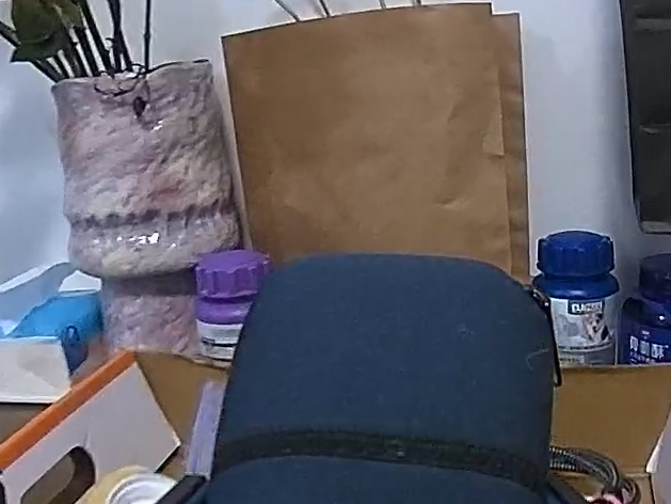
1. Would the mottled pink vase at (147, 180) have to move rightward in the picture to reach its centre?
Options: yes | no
yes
2. Suppose a robot must pull the mottled pink vase, not push it, so it lines up with the image centre. Which side of the mottled pink vase should the gripper hold, left or right?
Options: left | right
right
